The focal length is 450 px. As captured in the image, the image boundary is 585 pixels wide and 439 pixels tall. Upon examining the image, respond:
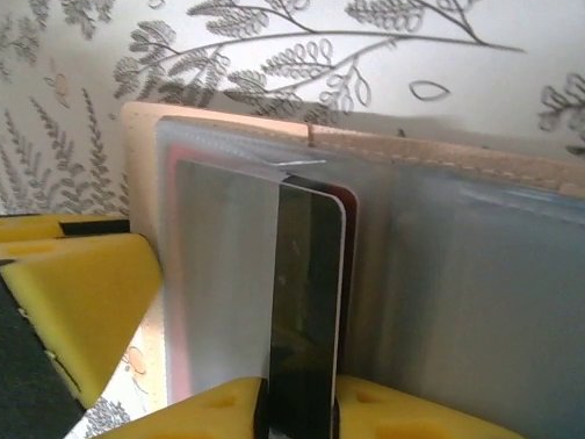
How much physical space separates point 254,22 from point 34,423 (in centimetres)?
9.4

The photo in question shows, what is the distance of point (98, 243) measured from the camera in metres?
0.11

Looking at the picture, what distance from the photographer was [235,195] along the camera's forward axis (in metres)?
0.10

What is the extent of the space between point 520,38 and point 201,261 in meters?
0.08

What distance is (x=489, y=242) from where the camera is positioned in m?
0.07

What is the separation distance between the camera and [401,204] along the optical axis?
0.250 feet

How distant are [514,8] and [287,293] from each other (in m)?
0.06

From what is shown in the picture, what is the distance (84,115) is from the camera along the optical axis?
5.92 inches

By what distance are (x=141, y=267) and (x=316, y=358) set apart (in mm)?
56

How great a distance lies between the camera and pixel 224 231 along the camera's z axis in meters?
0.10

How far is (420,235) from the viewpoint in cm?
7.5

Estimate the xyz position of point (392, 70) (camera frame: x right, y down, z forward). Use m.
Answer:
(0.017, -0.026, 0.078)

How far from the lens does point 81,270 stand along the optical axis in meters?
0.10

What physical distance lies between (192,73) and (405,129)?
0.194 feet

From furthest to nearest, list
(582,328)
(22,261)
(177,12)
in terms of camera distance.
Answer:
(177,12) > (22,261) > (582,328)

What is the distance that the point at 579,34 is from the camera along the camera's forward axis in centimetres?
6.1

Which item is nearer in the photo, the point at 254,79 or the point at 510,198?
the point at 510,198

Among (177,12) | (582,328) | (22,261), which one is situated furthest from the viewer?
(177,12)

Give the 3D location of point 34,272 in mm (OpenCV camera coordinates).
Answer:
(-50, 10, 87)

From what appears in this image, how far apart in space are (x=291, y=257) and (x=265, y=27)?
0.05 meters

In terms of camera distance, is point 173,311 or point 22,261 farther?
point 173,311

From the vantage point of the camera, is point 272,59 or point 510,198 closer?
point 510,198

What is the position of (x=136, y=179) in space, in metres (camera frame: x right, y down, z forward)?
(-0.046, -0.012, 0.133)
